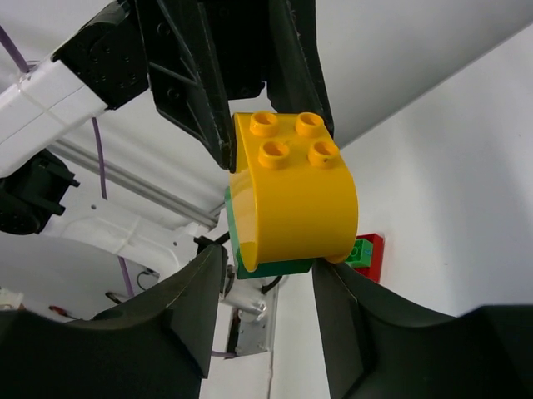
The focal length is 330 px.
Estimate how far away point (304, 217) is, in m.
0.094
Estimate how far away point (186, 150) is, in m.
0.810
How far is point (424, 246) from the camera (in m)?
0.390
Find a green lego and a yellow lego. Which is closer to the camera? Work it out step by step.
Green lego: pixel (360, 258), depth ≈ 40.7 cm
Yellow lego: pixel (291, 183), depth ≈ 9.4 cm
Comparison: 9.4 < 40.7
Closer: yellow lego
